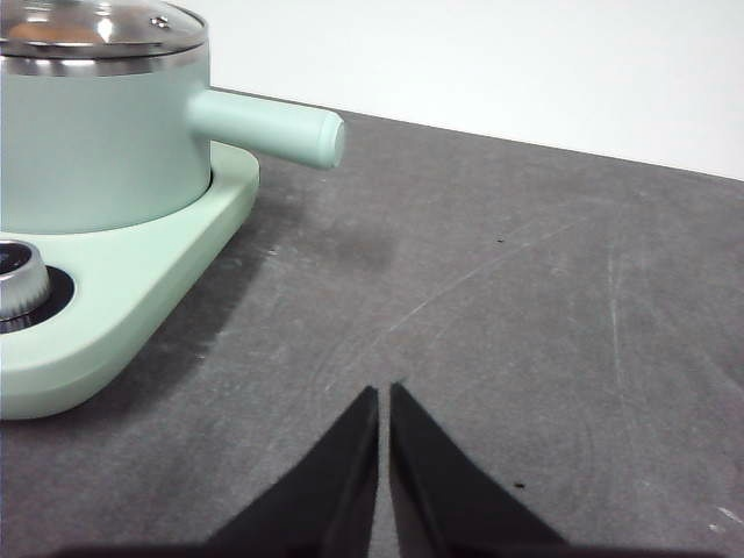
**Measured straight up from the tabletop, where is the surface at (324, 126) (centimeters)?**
11.9

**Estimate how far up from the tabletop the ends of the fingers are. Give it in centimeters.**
11.8

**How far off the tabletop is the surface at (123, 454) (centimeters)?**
0.0

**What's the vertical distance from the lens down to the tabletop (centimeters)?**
21.0

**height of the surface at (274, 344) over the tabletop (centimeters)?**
0.0

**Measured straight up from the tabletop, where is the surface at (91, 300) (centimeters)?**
5.6

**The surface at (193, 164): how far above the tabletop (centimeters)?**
8.1

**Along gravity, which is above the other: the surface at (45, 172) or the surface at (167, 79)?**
surface at (167, 79)

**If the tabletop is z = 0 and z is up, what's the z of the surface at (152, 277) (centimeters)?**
5.5

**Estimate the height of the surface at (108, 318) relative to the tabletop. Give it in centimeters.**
5.6

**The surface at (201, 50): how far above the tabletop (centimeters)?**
14.0

